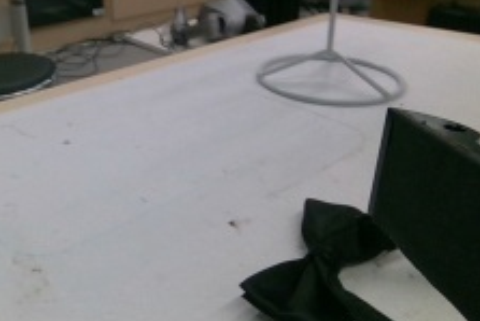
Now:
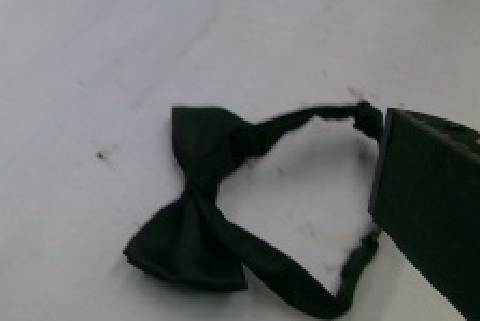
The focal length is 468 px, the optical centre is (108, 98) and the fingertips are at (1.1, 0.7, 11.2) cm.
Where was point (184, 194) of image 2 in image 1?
[305, 257]
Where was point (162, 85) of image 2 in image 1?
[300, 186]
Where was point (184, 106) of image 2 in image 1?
[318, 200]
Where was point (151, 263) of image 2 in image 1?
[265, 300]
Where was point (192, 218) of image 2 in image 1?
[310, 276]
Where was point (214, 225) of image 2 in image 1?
[330, 286]
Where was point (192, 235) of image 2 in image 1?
[308, 289]
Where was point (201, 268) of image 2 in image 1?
[313, 313]
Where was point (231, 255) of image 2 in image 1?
[344, 313]
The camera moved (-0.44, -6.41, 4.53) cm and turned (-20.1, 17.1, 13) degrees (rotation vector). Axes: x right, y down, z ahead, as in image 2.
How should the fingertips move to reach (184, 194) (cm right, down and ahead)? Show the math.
Same point in image 1: (305, 257)
Lens distortion: small
Without the rotation = (305, 257) rotated by (20.1, -17.1, -13) degrees = (160, 54)
Disparity in y = 54 - 194 = -140 px
Pixels from centre = 54 - 98 = -44 px
Depth = (focal length × move down - pixels from centre × move ahead) / disparity = (468 × (-6.41) - (-44) × 4.53) / (-140) = (-2999.88 - (-199.32)) / (-140) = -2800.56 / (-140) = 20.0 cm
Right of the camera = (x - centre x) × depth / focal length = (184 - 108) × 20.0 / 468 = 3.2 cm
Down from the camera = (y - centre y) × depth / focal length = (194 - 98) × 20.0 / 468 = 4.1 cm
From the fingertips = (right, down, depth) - fingertips = (3.2, 4.1, 20.0) - (1.1, 0.7, 11.2) = (2.1, 3.4, 8.8) cm
Between the fingers? no
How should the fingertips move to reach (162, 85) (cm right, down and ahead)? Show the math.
Same point in image 1: (300, 186)
Lens distortion: small
Without the rotation = (300, 186) rotated by (20.1, -17.1, -13) degrees = (147, -8)
Disparity in y = -8 - 85 = -93 px
Pixels from centre = -8 - 98 = -106 px
Depth = (focal length × move down - pixels from centre × move ahead) / disparity = (468 × (-6.41) - (-106) × 4.53) / (-93) = (-2999.88 - (-480.18)) / (-93) = -2519.7 / (-93) = 27.1 cm
Right of the camera = (x - centre x) × depth / focal length = (162 - 108) × 27.1 / 468 = 3.1 cm
Down from the camera = (y - centre y) × depth / focal length = (85 - 98) × 27.1 / 468 = -0.8 cm
From the fingertips = (right, down, depth) - fingertips = (3.1, -0.8, 27.1) - (1.1, 0.7, 11.2) = (2.0, -1.5, 15.9) cm
Between the fingers? no
